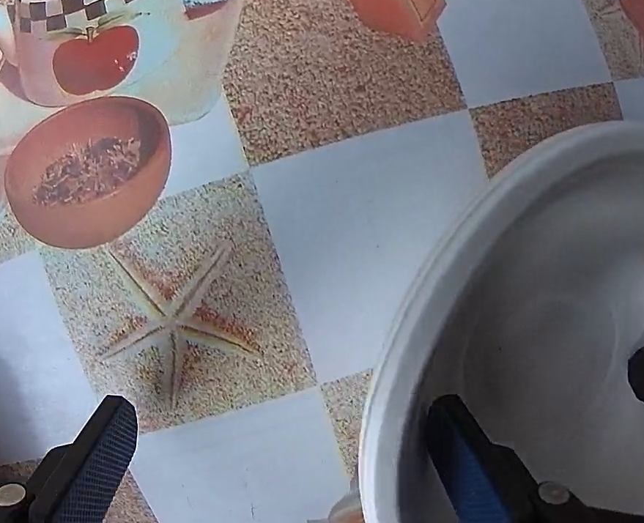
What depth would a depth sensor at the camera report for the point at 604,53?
12cm
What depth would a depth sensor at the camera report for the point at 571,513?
6cm
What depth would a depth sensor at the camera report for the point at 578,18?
12cm
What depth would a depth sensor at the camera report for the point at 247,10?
11cm
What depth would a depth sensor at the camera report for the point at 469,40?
12cm
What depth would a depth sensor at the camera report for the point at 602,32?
12cm
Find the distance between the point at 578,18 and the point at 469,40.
5cm
